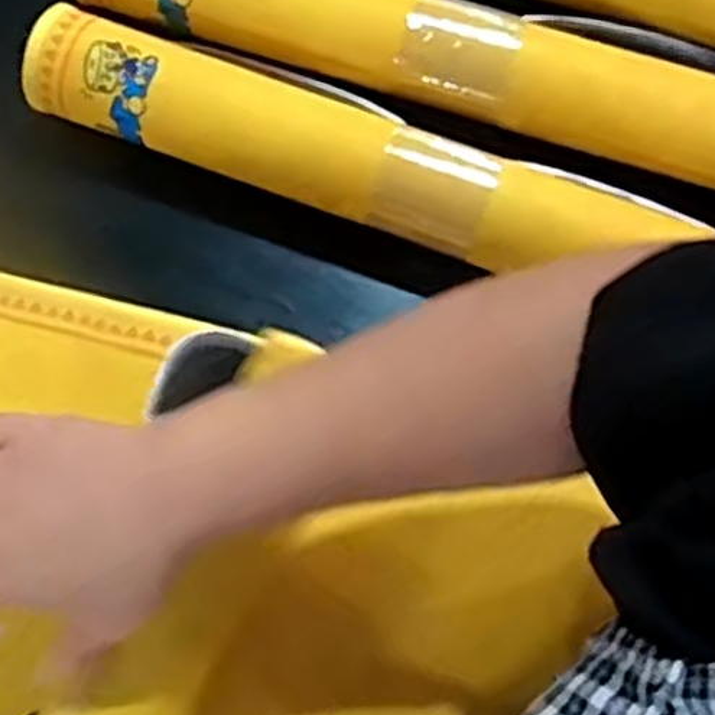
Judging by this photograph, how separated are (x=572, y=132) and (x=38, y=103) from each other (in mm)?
306

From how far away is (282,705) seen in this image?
0.534m

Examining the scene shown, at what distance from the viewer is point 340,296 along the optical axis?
0.574 m

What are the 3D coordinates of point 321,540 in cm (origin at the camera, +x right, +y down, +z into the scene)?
(-1.9, 9.7, 54.4)

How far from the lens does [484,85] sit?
576mm

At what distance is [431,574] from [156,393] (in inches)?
6.82

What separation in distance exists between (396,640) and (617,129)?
0.308m

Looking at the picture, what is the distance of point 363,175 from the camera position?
54.9cm

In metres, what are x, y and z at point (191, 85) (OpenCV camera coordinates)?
(-0.092, -0.150, 0.552)

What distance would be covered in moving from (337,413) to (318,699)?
0.204m

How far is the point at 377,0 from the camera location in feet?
1.897

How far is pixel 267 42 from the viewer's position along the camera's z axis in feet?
1.927

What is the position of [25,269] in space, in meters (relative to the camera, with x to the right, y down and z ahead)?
(-0.194, -0.052, 0.589)

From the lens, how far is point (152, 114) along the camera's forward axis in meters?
0.556

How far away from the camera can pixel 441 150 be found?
1.802 feet

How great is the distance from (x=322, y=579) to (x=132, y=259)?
213 mm

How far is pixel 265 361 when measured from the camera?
20.39 inches

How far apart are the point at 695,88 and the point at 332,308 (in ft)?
0.766
